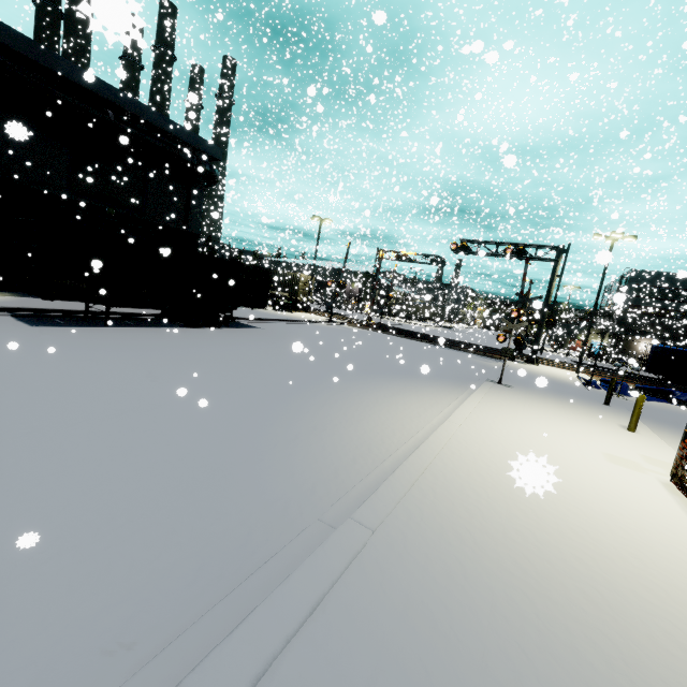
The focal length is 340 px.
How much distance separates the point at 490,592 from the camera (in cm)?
329

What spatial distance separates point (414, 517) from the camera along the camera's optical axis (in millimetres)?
4254

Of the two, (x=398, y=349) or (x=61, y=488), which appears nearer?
(x=61, y=488)

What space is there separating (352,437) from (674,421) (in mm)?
15585

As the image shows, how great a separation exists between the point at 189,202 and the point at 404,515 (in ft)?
78.7

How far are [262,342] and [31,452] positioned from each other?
11.5 metres

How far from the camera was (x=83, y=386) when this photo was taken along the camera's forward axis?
7.18 meters

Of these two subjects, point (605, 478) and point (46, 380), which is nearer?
point (605, 478)

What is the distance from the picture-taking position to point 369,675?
237cm

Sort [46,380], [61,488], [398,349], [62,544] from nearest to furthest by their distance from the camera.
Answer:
[62,544], [61,488], [46,380], [398,349]

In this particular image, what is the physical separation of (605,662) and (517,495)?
2580 millimetres

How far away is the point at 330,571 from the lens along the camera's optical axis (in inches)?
124

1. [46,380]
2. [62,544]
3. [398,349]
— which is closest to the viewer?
[62,544]

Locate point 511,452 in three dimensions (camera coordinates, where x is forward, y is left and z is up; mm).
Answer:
(7062, -3454, -2240)

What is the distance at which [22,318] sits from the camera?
488 inches

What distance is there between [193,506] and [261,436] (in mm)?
2235

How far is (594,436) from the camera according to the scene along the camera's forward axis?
9359 mm

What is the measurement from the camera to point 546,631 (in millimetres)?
2969

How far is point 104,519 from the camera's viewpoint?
3.70 m

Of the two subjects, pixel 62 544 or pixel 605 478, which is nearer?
pixel 62 544

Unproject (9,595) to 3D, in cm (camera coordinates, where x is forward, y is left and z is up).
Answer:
(273, 266, -200)

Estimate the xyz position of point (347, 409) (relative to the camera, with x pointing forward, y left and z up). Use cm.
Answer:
(873, -10, -168)

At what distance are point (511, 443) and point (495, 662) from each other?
5567 millimetres
